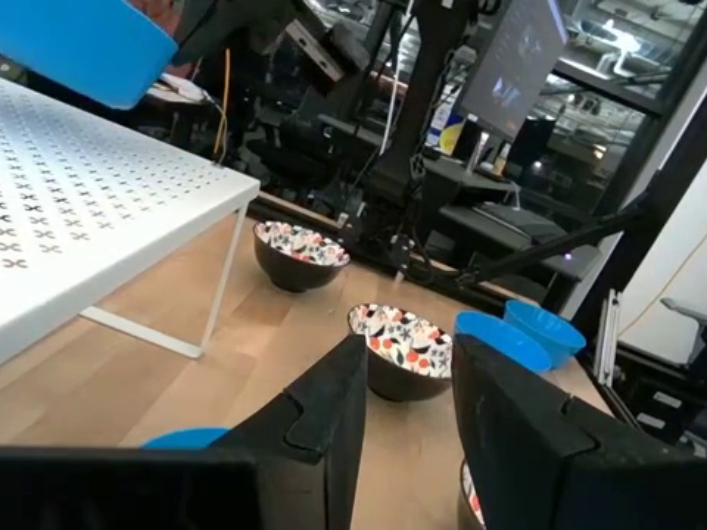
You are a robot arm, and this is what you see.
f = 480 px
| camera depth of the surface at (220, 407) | 350 mm |
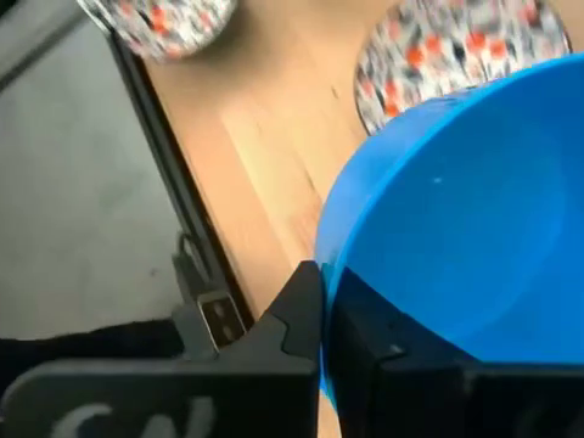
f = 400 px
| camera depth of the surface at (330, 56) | 326 mm |
